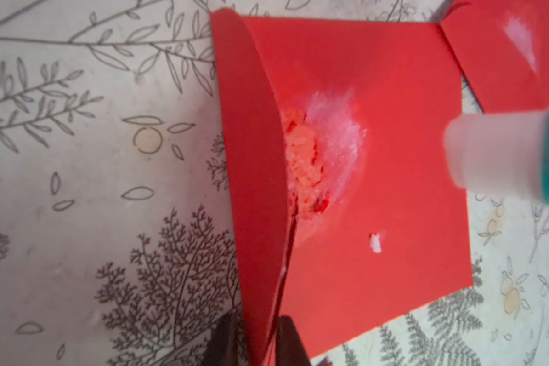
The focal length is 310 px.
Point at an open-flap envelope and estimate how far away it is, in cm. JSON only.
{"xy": [340, 96], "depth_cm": 10.6}
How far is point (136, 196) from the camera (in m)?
0.08
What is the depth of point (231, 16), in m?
0.08
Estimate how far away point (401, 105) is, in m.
0.12
